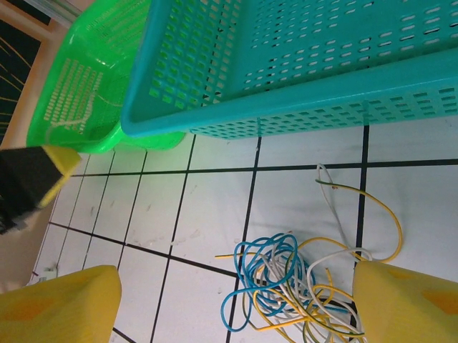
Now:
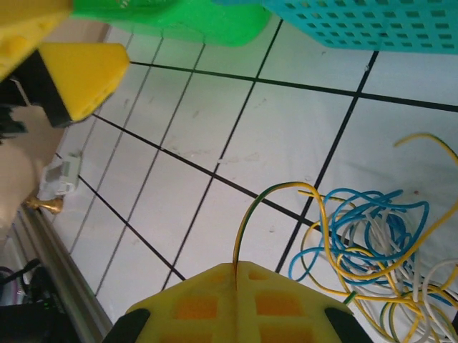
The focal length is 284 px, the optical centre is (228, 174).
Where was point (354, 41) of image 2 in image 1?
[239, 134]
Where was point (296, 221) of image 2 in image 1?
[235, 278]
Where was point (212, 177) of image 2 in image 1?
[169, 258]
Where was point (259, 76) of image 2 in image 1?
[189, 168]
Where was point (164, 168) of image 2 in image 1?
[130, 261]
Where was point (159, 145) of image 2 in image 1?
[124, 241]
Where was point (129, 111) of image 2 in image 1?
[95, 217]
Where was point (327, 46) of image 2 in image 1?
[228, 139]
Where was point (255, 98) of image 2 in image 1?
[189, 186]
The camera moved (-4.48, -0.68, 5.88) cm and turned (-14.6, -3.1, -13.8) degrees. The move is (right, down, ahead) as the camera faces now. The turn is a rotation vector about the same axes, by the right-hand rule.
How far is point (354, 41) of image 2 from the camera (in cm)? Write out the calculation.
Same point in image 1: (239, 134)
Lens distortion: small
Corrected for the turn = (239, 134) rotated by (14.6, 3.1, 13.8) degrees = (275, 62)
Disparity in x = 275 − 354 = -79 px
Pixels from centre = 275 − 228 = 47 px
Depth = (focal length × move right − pixels from centre × move ahead) ÷ disparity = (284 × (-4.48) − 47 × 5.88) ÷ (-79) = (-1272.32 − 276.36) ÷ (-79) = -1548.68 ÷ (-79) = 19.6 cm
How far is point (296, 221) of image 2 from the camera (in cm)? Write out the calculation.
Same point in image 1: (235, 278)
Lens distortion: small
Corrected for the turn = (235, 278) rotated by (14.6, 3.1, 13.8) degrees = (234, 203)
Disparity in x = 234 − 296 = -62 px
Pixels from centre = 234 − 228 = 6 px
Depth = (focal length × move right − pixels from centre × move ahead) ÷ disparity = (284 × (-4.48) − 6 × 5.88) ÷ (-62) = (-1272.32 − 35.28) ÷ (-62) = -1307.6 ÷ (-62) = 21.1 cm
